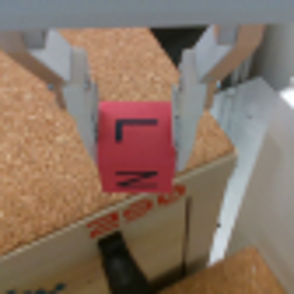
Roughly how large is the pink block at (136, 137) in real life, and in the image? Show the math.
Real size ~ 4.9 cm
Edge pixels: (136, 103), (136, 190)
Apparent size = 190 - 103 = 87 px
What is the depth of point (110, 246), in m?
0.290
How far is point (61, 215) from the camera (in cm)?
25.2
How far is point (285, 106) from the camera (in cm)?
27.7
